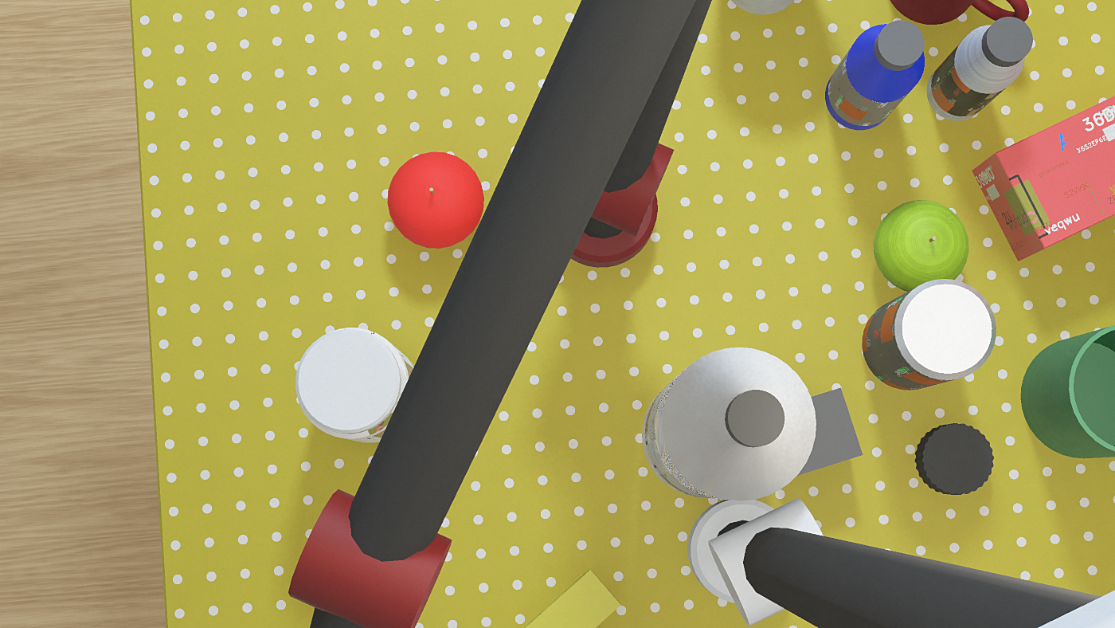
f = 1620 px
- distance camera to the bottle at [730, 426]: 85.3 centimetres.
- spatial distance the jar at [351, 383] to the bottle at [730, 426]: 28.7 centimetres.
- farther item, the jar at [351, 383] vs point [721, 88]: Point [721, 88].
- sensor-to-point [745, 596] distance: 93.6 centimetres.
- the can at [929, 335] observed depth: 104.8 centimetres.
